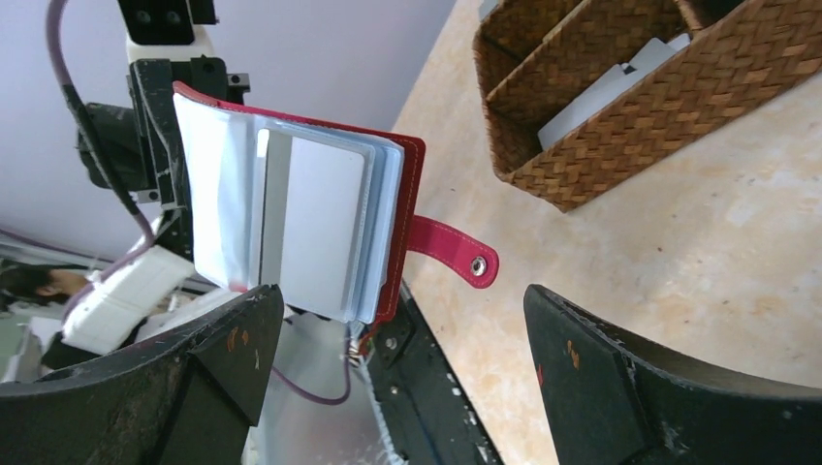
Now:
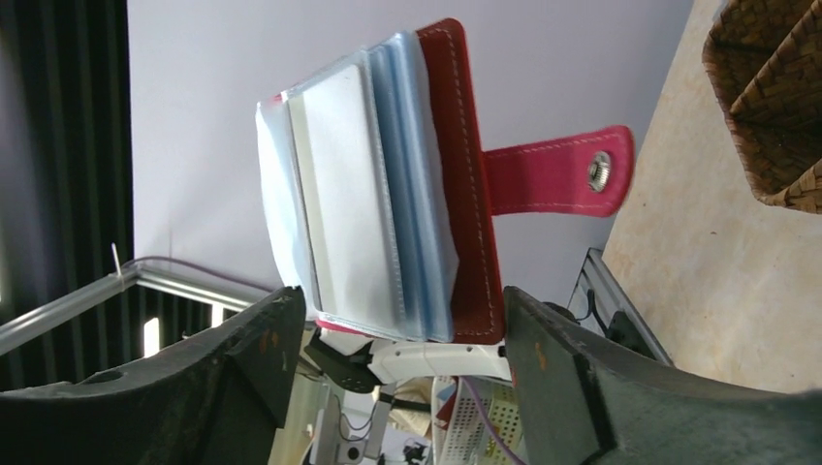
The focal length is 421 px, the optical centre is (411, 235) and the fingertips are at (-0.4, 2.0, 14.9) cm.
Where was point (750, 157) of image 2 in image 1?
[494, 140]
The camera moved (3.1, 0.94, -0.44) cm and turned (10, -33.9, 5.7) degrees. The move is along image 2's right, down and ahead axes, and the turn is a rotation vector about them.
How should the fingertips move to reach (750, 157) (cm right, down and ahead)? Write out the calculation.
Same point in image 1: (494, 140)
Lens distortion: too large to triangulate
Depth ≈ 26.3 cm
Right of the camera ≈ 21.6 cm
Down from the camera ≈ -5.0 cm
From the fingertips = (right, down, depth) - fingertips = (21.6, -5.0, 26.3) - (-0.4, 2.0, 14.9) = (22.0, -7.0, 11.4) cm
Would the fingertips close on that exact spot? no
